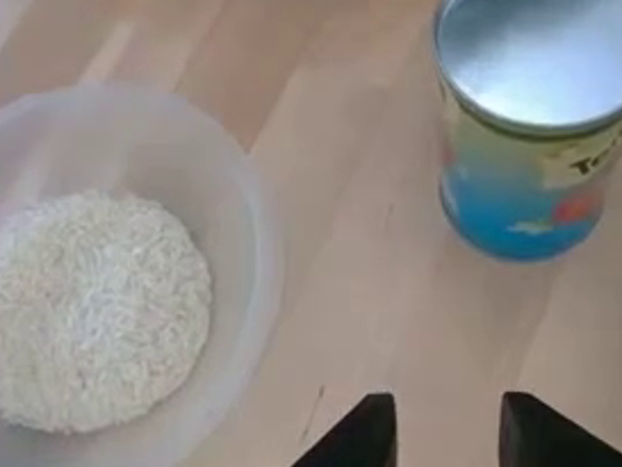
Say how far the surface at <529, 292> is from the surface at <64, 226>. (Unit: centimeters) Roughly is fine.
roughly 19cm
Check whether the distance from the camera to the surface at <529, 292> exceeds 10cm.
Yes.
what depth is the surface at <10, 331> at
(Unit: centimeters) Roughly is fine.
30cm.
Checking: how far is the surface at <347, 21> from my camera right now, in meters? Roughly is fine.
That's 0.35m.
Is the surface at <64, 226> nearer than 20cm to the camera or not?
No.
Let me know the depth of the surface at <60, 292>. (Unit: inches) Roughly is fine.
It's 12in away.
